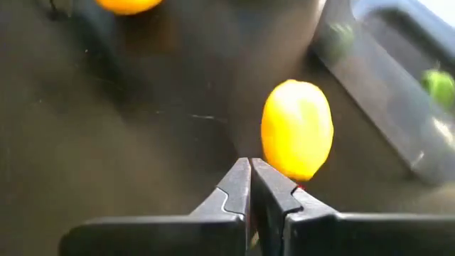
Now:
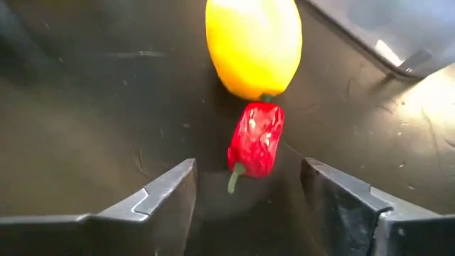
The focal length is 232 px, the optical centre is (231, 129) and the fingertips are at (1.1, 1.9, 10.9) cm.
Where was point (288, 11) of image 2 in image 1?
[324, 125]
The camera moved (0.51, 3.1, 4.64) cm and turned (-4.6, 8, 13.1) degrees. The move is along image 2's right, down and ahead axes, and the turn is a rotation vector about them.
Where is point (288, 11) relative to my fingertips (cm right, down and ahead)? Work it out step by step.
In image 1: (324, 125)
Lens distortion: small
With the camera's turn undone = (324, 125) rotated by (4.6, -8, -13.1) degrees = (284, 90)
Shift in y = 90 - 11 = 79 px
Pixels from centre = 90 - 129 = -39 px
Depth = (focal length * move down - pixels from centre * move ahead) / shift = (232 * 3.1 - (-39) * 4.64) / 79 = (719.2 - (-180.96)) / 79 = 900.16 / 79 = 11.4 cm
Right of the camera = (x - centre x) * depth / focal length = (288 - 231) * 11.4 / 232 = 2.8 cm
Down from the camera = (y - centre y) * depth / focal length = (11 - 129) * 11.4 / 232 = -5.8 cm
Offset = (right, down, depth) - fingertips = (2.8, -5.8, 11.4) - (1.1, 1.9, 10.9) = (1.7, -7.7, 0.5) cm
Between the fingers? no
